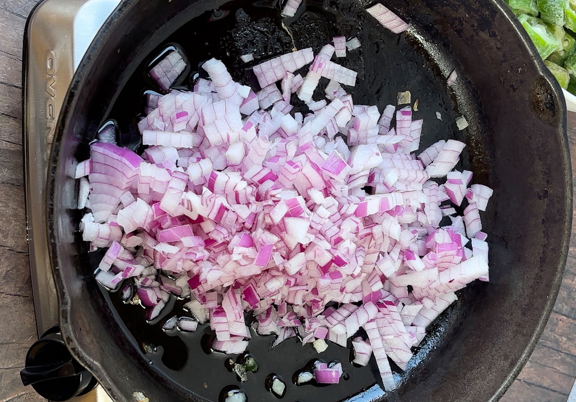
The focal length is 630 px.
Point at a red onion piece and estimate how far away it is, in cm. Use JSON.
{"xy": [387, 18], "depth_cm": 36.8}
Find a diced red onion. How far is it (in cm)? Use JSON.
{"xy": [286, 214], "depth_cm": 32.1}
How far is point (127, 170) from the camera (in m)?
0.315
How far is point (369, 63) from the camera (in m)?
0.369
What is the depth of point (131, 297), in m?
0.333
